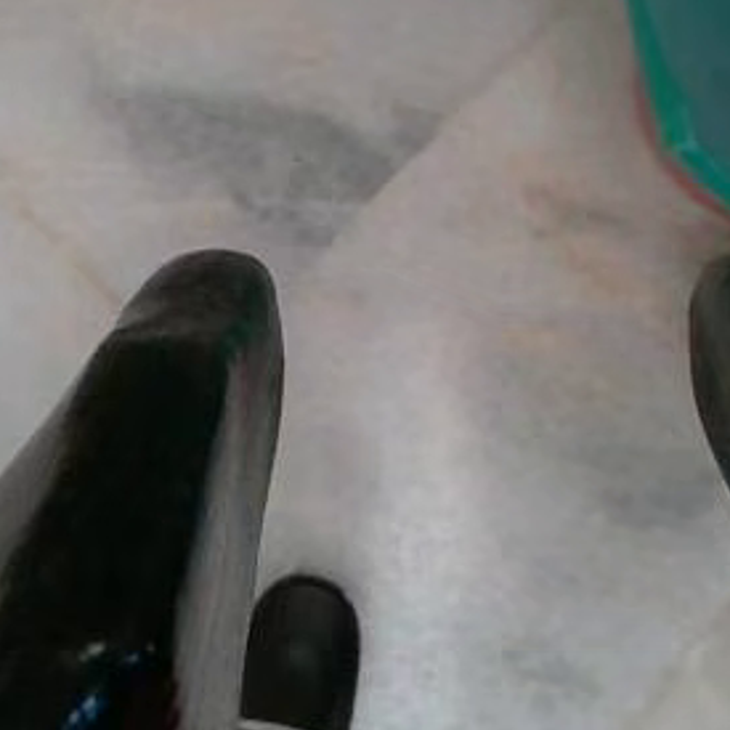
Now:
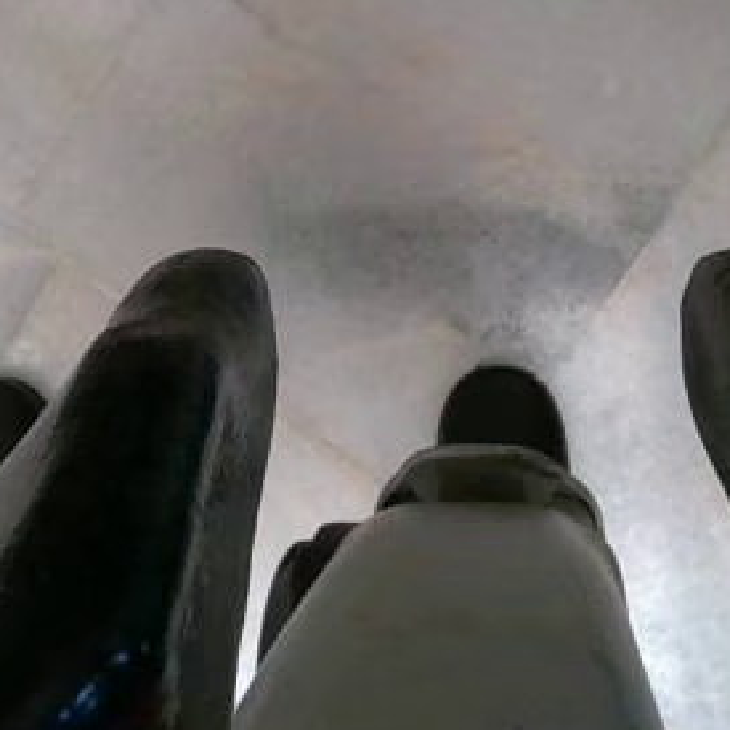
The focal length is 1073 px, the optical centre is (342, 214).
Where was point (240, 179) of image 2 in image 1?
[73, 48]
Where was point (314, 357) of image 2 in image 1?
[109, 211]
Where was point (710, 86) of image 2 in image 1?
[487, 37]
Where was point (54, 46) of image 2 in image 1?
out of view
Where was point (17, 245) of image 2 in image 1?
out of view
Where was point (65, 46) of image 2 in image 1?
out of view
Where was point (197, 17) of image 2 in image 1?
out of view
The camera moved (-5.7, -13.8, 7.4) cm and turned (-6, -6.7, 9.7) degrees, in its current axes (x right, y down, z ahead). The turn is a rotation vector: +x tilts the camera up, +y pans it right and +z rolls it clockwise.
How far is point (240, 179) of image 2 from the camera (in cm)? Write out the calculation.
In image 1: (73, 48)
Lens distortion: small
With the camera's turn undone = (73, 48) rotated by (6, 6.7, -9.7) degrees = (165, -26)
Disparity in y = -26 - 179 = -205 px
Pixels from centre = -26 - 214 = -240 px
Depth = (focal length · move down - pixels from centre · move ahead) / disparity = (1073 · (-13.8) - (-240) · 7.4) / (-205) = (-14807.4 - (-1776)) / (-205) = -13031.4 / (-205) = 63.6 cm
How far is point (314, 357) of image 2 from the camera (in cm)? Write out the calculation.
In image 1: (109, 211)
Lens distortion: small
With the camera's turn undone = (109, 211) rotated by (6, 6.7, -9.7) degrees = (230, 128)
Disparity in y = 128 - 357 = -229 px
Pixels from centre = 128 - 214 = -86 px
Depth = (focal length · move down - pixels from centre · move ahead) / disparity = (1073 · (-13.8) - (-86) · 7.4) / (-229) = (-14807.4 - (-636.4)) / (-229) = -14171 / (-229) = 61.9 cm
